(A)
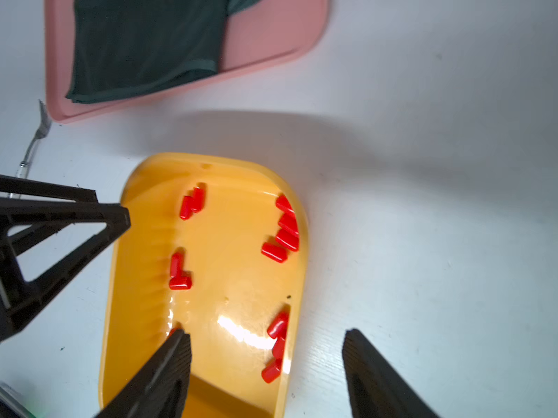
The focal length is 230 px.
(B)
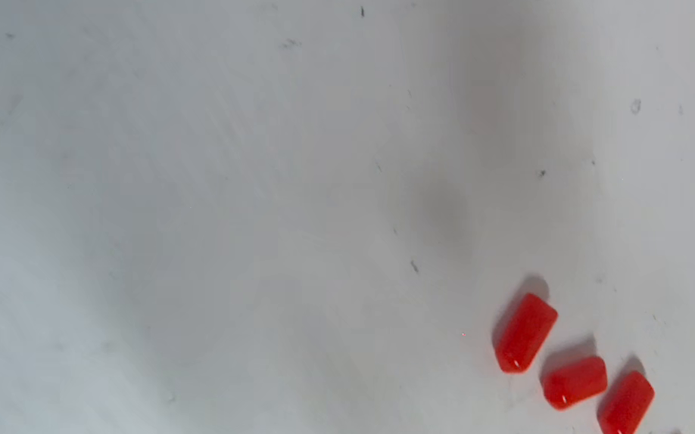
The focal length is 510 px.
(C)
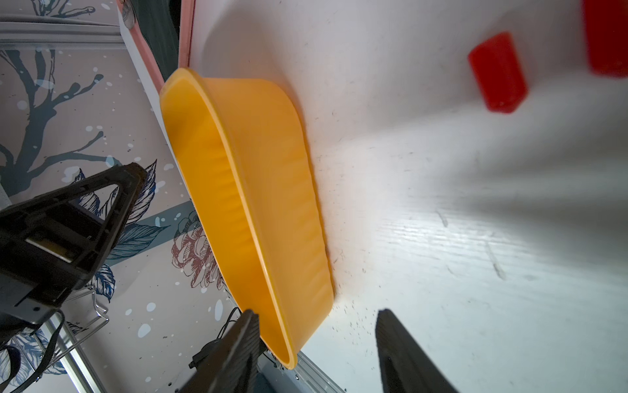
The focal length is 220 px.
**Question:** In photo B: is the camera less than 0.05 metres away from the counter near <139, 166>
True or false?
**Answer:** False.

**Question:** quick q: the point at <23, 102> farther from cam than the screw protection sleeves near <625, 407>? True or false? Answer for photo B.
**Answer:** False.

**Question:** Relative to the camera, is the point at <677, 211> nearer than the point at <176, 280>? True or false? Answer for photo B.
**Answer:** False.

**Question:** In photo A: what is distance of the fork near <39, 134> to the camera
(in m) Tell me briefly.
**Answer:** The camera sees the fork near <39, 134> at a depth of 0.319 metres.

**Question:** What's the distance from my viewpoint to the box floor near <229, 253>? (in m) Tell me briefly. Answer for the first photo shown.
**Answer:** From where the picture was taken, the box floor near <229, 253> is about 0.229 metres away.

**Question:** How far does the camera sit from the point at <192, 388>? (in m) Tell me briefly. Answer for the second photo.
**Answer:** In camera coordinates, the point at <192, 388> has a depth of 0.140 metres.

